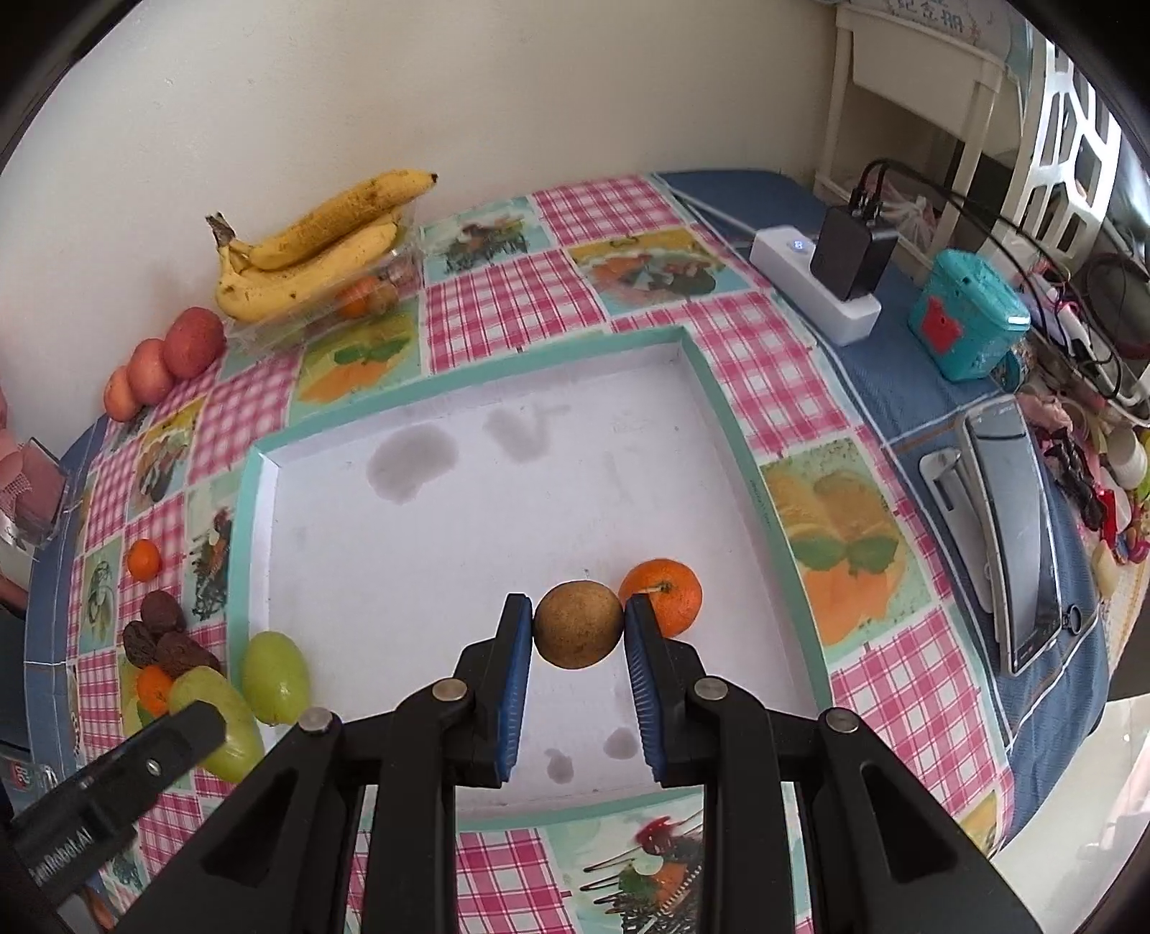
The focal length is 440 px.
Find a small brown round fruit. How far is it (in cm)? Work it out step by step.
Pixel: (576, 627)
Opposite edges: (577, 580), (577, 668)
Apparent span = 668 - 580 = 88 px
Physical span ≈ 2.4 cm
Distance = focal length × physical span / apparent span = 440 × 2.4 / 88 = 12.0 cm
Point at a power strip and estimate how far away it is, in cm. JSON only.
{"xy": [780, 254], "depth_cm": 26.9}
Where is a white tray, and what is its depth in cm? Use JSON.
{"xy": [584, 455], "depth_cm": 23.3}
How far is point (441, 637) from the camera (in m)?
0.20
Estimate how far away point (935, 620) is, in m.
0.17
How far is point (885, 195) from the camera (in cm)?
32.1
